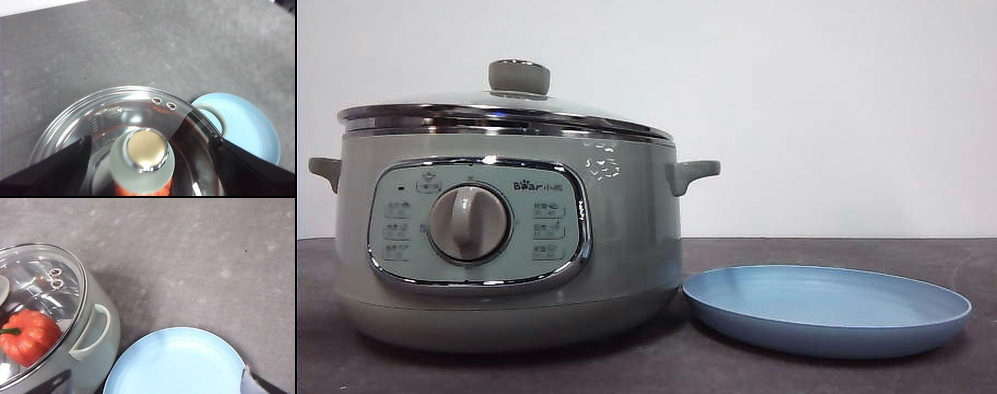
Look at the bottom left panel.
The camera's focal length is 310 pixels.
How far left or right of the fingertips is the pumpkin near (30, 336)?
left 168 mm

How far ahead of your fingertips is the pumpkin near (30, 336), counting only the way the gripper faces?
258 mm

